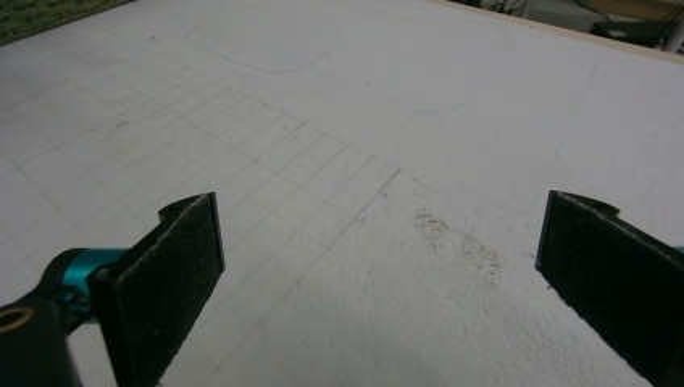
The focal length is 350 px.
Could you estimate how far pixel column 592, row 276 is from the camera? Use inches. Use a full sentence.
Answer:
The depth of pixel column 592, row 276 is 2.9 in.
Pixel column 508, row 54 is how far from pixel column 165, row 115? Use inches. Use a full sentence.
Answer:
The straight-line distance between pixel column 165, row 115 and pixel column 508, row 54 is 11.7 in.
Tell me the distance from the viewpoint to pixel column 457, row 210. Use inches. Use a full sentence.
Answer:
Measured from the camera, pixel column 457, row 210 is 7.6 in away.
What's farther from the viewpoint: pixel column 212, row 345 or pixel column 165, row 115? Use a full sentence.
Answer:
Of pixel column 212, row 345 and pixel column 165, row 115, the more distant from the viewpoint is pixel column 165, row 115.
